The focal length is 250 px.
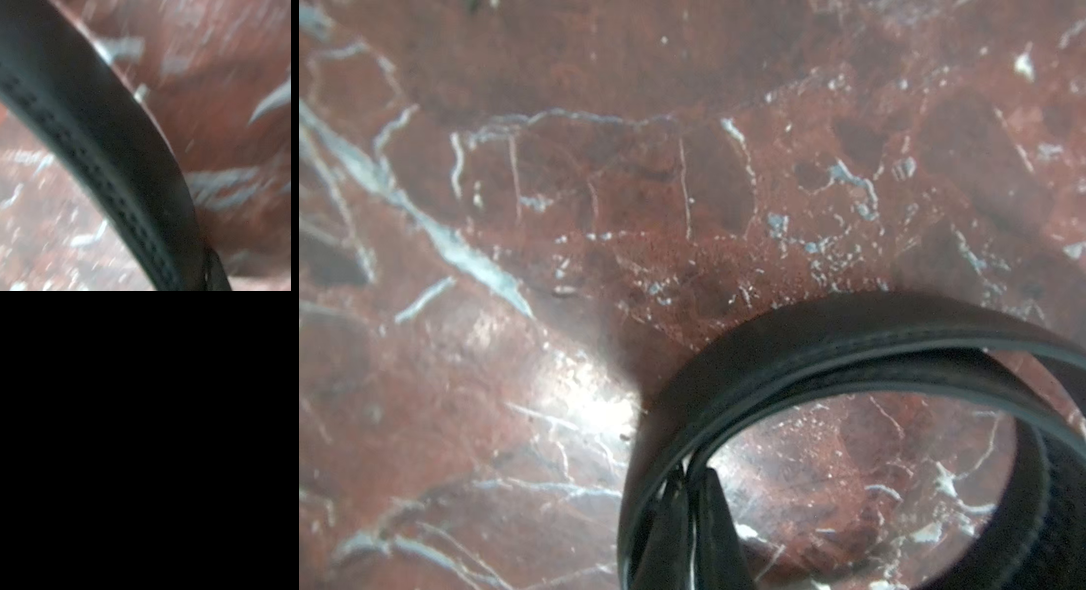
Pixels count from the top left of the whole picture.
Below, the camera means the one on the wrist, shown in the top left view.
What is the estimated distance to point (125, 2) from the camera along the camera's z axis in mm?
71

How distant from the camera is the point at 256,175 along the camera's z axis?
0.253ft

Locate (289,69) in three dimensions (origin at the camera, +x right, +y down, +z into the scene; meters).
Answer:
(0.039, -0.019, 0.061)

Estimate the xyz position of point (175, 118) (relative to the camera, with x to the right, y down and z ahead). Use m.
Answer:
(0.010, -0.008, 0.080)

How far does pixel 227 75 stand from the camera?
0.225ft

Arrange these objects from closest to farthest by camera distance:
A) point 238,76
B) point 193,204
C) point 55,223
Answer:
point 238,76, point 193,204, point 55,223

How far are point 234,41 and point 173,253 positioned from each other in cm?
5.9

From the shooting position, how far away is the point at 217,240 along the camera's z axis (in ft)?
0.304

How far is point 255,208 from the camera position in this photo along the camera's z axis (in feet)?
0.269

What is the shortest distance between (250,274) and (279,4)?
86mm

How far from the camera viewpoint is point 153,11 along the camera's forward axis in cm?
6.9

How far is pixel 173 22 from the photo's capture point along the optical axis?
0.068 m

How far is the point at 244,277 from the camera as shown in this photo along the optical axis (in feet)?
0.312

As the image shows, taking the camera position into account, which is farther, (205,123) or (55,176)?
(55,176)

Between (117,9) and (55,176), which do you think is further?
(55,176)

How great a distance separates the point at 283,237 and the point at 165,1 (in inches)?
3.12

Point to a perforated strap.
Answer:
[56, 109]
